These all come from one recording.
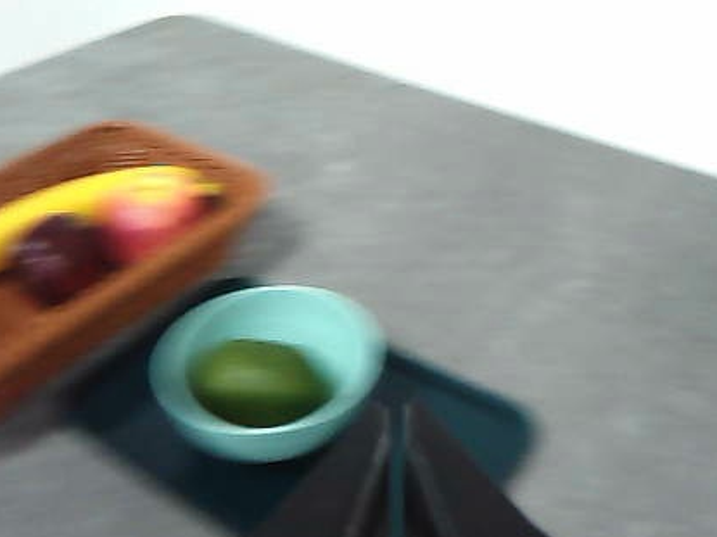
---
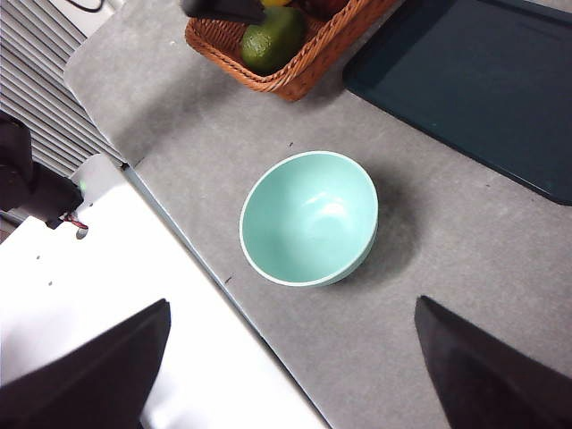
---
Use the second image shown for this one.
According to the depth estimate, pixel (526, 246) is 30.5 centimetres from the camera.
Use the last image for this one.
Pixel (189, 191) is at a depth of 45.9 centimetres.
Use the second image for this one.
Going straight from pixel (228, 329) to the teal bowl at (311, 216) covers 13.0 centimetres.
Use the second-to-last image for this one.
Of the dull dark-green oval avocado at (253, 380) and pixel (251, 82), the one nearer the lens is the dull dark-green oval avocado at (253, 380).
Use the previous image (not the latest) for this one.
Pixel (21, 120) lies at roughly 80.4 centimetres from the camera.
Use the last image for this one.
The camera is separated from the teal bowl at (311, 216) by 37.9 centimetres.
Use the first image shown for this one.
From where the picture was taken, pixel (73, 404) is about 49.7 centimetres away.
